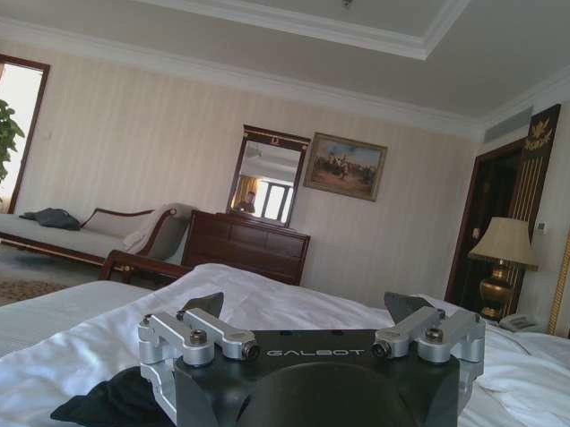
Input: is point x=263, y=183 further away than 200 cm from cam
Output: yep
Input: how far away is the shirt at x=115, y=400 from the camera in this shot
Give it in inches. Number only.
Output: 17.3
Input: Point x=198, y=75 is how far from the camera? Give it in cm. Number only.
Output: 386.2
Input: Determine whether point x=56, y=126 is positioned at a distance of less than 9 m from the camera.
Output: yep
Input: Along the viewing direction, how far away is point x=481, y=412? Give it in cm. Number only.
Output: 76.5
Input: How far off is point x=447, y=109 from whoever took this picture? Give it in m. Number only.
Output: 3.638
